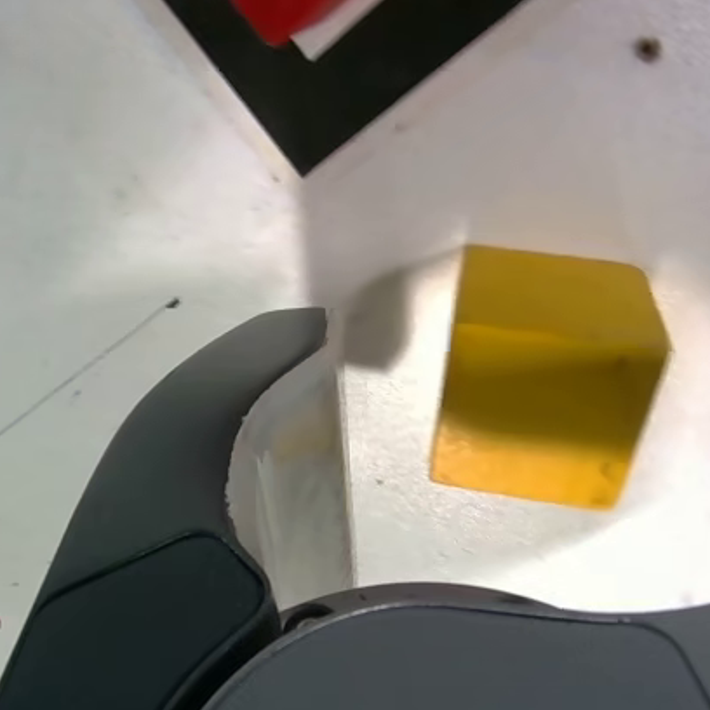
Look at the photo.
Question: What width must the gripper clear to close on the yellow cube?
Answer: My estimate is 3.9cm.

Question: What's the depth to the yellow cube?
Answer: 12.8cm or so.

